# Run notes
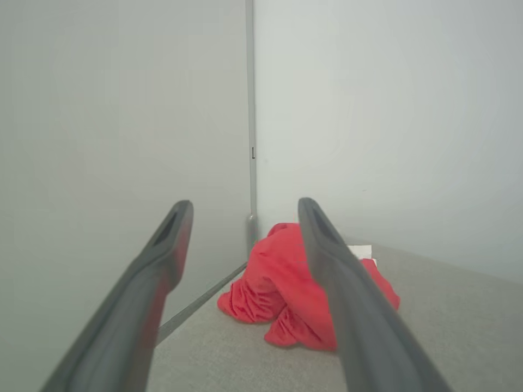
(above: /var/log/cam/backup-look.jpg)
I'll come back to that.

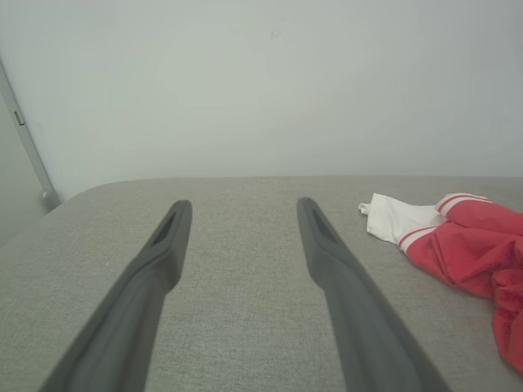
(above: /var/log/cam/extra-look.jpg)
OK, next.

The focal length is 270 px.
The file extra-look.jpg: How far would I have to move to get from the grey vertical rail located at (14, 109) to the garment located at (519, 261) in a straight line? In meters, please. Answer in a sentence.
Measured point to point, the grey vertical rail located at (14, 109) and the garment located at (519, 261) are 0.976 m apart.

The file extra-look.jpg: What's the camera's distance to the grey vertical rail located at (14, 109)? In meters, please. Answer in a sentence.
From where the picture was taken, the grey vertical rail located at (14, 109) is about 0.635 m away.

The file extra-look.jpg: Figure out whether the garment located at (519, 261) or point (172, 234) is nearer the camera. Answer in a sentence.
The nearer to the camera, of point (172, 234) and the garment located at (519, 261), is point (172, 234).

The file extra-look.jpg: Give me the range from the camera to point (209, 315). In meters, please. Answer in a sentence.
Point (209, 315) appears at a camera distance of 0.242 m.

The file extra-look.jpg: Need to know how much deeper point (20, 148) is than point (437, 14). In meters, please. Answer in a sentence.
Point (20, 148) sits deeper in the scene than point (437, 14), by 0.137 m.

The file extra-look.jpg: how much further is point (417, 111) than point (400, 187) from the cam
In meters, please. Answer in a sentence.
With point (400, 187) set to zero depth, point (417, 111) sits at 0.168 m.

